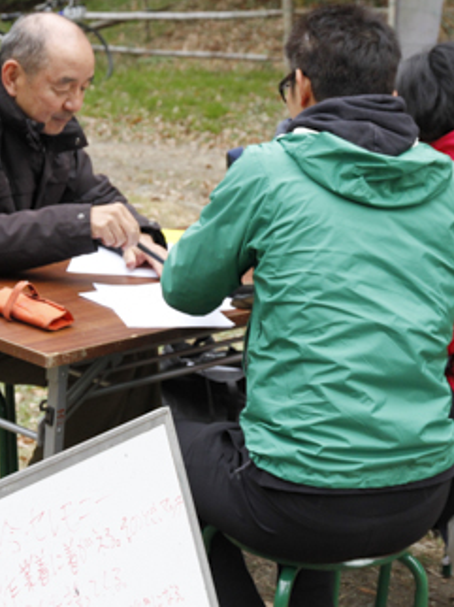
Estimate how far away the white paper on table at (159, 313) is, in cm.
241.6
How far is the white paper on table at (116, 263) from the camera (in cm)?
277.9
